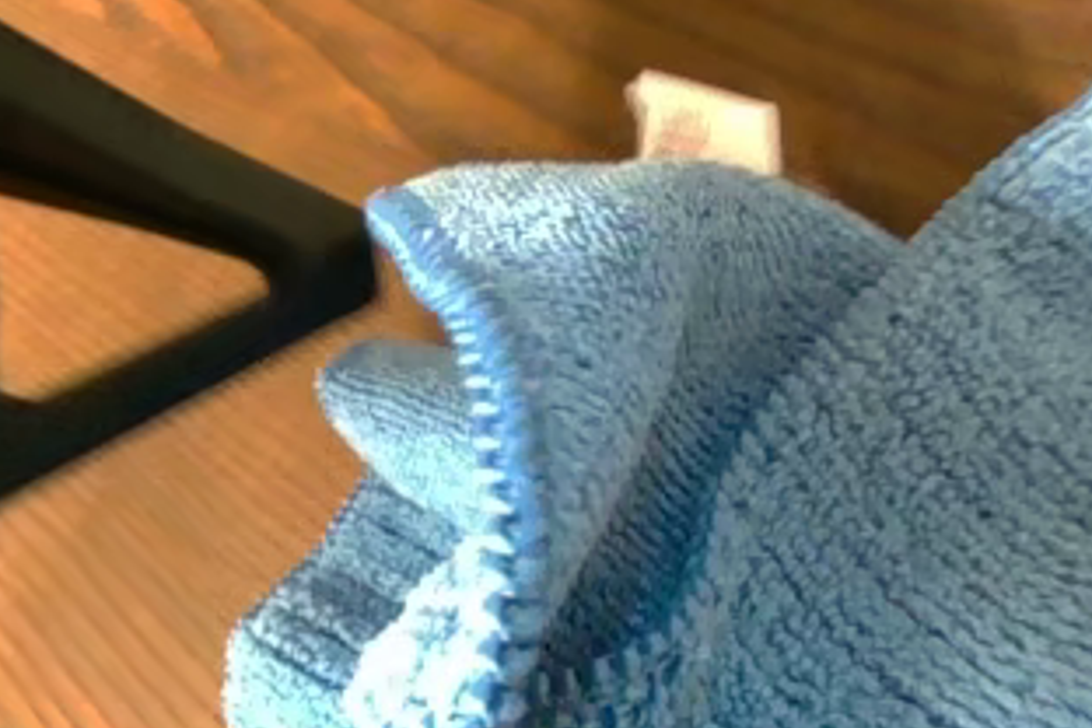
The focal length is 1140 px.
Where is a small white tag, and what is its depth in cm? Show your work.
Location: (712, 124)
Opposite edges: (635, 112), (777, 131)
Apparent span = √((777 − 635)² + (131 − 112)²) = 143 px
Physical span ≈ 3.0 cm
Distance from the camera = focal length × physical span / apparent span = 1140 × 3.0 / 143 = 23.9 cm
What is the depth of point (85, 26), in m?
0.35
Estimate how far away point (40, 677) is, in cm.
29.5
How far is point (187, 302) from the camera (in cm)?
29.8
